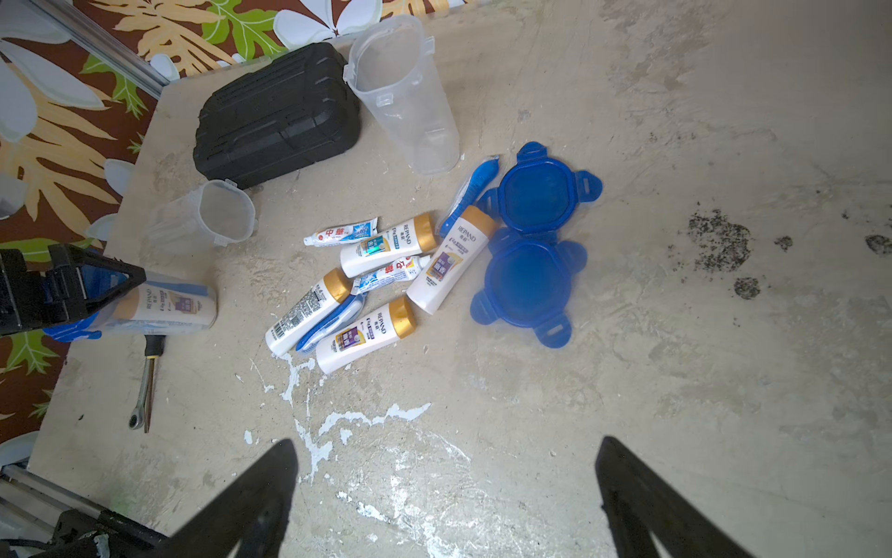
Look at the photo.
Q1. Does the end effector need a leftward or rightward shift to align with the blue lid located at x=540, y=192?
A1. right

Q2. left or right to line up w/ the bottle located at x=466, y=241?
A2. right

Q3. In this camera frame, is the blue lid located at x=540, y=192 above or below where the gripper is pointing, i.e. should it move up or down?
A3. up

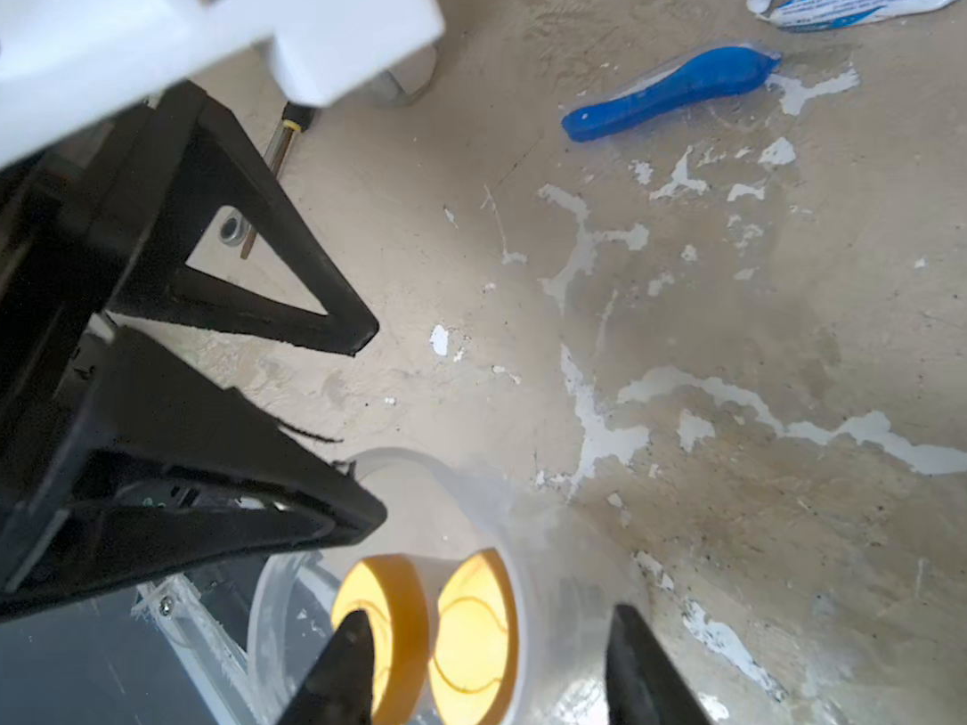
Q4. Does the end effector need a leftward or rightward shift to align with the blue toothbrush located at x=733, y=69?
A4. right

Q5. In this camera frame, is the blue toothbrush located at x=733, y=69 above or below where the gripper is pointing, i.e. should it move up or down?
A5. up

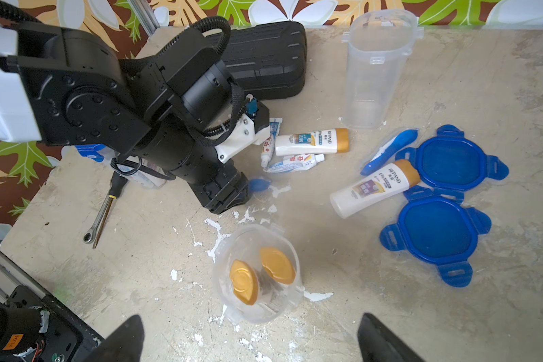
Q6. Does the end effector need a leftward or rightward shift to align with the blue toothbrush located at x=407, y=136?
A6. right

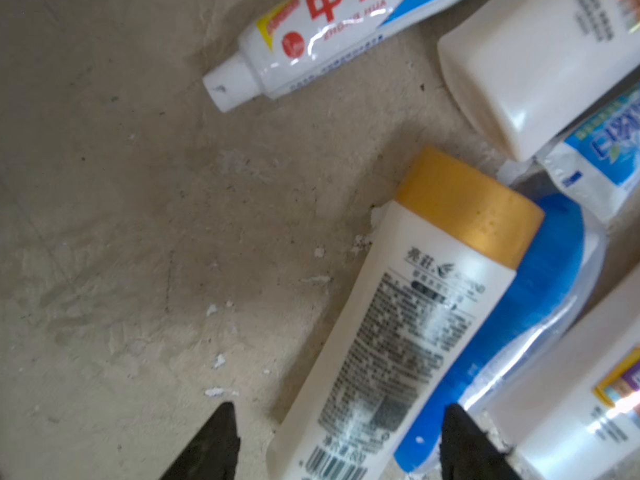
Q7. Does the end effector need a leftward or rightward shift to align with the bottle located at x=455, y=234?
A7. right

